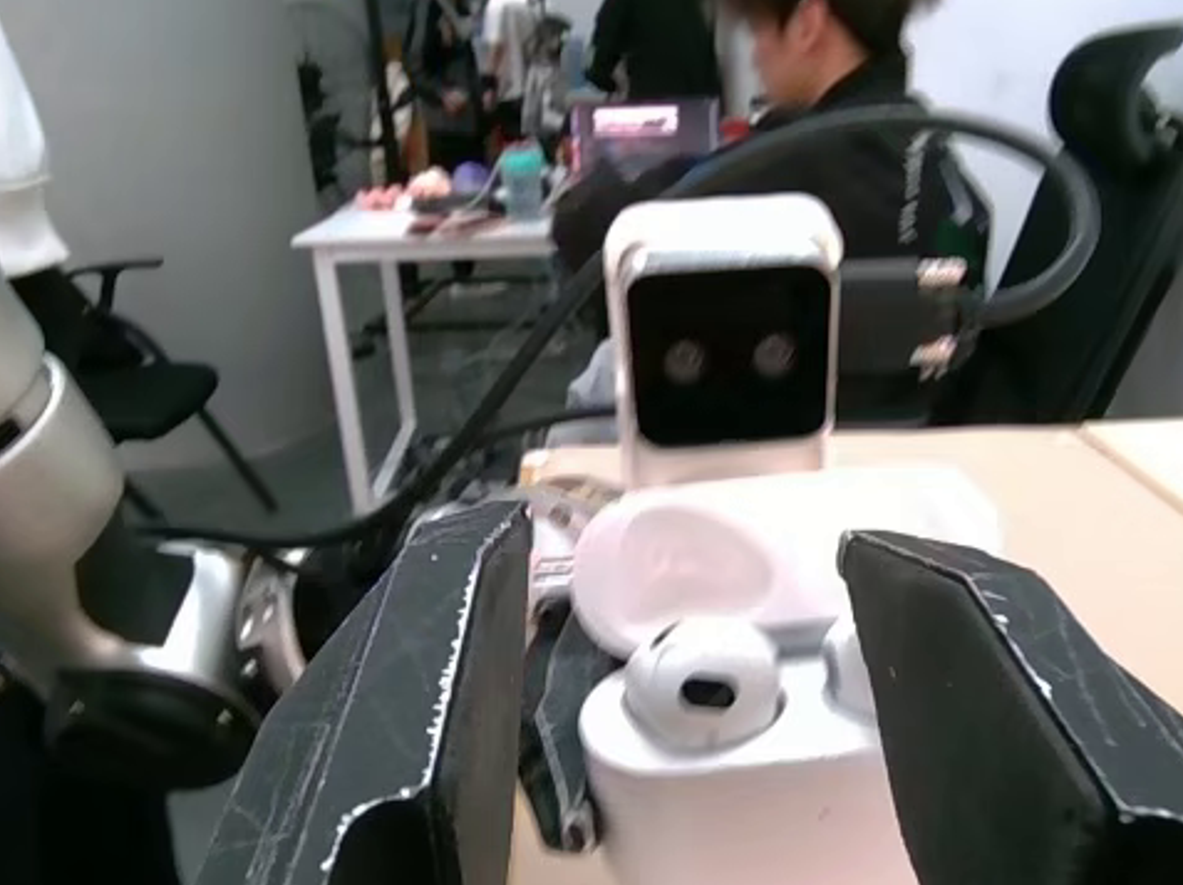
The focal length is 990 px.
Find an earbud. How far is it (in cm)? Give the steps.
Position in the image: (703, 692)
Edges: (626, 686), (779, 686)
Span in pixels = 779 - 626 = 153 px
Actual span ≈ 2.1 cm
Distance from the camera = focal length * actual span / span in pixels = 990 * 2.1 / 153 = 13.6 cm
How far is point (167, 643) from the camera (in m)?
0.296
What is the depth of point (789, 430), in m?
0.195
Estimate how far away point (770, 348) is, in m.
0.187
